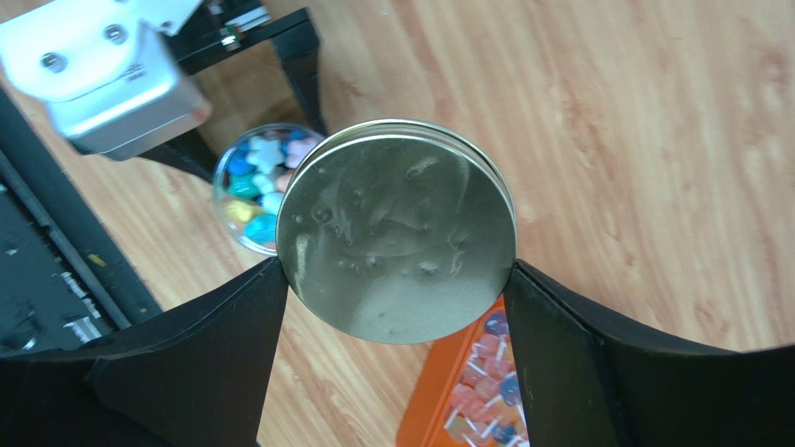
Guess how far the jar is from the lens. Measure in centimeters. 26.3 cm
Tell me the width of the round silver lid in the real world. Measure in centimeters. 7.9 cm
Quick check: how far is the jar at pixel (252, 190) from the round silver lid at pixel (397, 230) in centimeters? 16.3 cm
